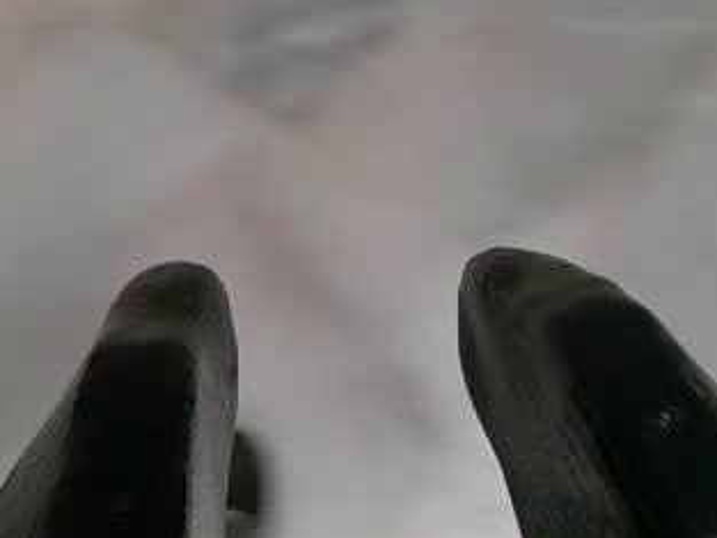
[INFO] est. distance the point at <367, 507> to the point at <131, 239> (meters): 0.254
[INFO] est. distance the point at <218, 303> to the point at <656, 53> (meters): 0.731
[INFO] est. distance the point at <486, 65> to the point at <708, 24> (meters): 0.197
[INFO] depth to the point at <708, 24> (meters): 0.783
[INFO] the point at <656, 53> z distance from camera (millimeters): 771
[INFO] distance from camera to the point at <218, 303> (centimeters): 11.1
